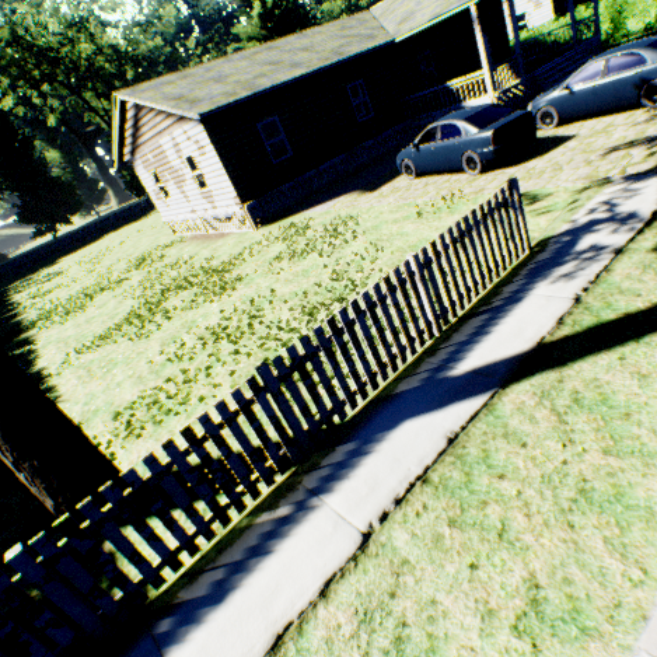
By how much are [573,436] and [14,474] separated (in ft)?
28.3

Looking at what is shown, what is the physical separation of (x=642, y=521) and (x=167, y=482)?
394cm

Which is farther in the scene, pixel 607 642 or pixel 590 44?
pixel 590 44

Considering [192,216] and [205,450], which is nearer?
[205,450]

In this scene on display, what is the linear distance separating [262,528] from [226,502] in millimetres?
512

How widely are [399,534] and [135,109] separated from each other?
2185 cm

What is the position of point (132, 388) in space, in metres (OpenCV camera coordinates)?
(-3.88, 1.20, 9.18)

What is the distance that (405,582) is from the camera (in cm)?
343

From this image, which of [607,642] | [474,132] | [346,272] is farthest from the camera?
[474,132]

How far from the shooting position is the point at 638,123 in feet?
36.2

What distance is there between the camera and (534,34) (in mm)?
28610

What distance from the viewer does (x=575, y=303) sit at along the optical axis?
5.56 meters

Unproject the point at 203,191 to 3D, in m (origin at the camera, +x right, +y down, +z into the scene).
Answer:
(-5.31, -5.92, 19.60)

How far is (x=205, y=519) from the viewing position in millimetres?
4601

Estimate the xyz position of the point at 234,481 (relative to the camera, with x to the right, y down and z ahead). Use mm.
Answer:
(-1108, 1827, 5459)

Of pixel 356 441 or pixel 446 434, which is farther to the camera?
pixel 356 441

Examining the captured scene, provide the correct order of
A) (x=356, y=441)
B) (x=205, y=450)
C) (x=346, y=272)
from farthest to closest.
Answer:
(x=346, y=272) → (x=356, y=441) → (x=205, y=450)

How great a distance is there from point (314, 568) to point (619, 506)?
8.16 feet

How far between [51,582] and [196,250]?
671 inches

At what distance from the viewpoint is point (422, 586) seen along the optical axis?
11.0 ft

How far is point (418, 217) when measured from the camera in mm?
11455

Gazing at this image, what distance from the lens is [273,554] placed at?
4.18 meters

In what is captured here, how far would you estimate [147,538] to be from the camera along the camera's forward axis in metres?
4.29
